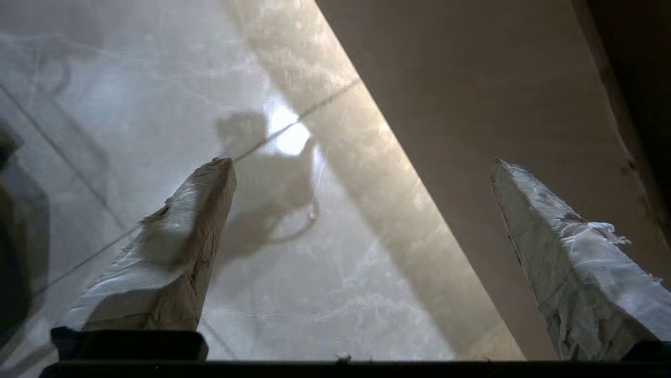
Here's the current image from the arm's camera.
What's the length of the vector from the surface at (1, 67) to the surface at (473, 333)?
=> That's roughly 87.6 centimeters.
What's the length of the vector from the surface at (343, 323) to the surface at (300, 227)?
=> That's roughly 19.5 centimeters.
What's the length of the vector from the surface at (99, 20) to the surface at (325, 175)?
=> That's roughly 39.4 centimeters.
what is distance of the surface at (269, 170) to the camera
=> Depth: 54.9 centimeters.
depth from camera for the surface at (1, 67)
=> About 46.5 centimeters from the camera.
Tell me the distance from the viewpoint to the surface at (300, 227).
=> Its depth is about 57.2 centimeters.
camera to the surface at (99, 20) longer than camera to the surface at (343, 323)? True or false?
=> false
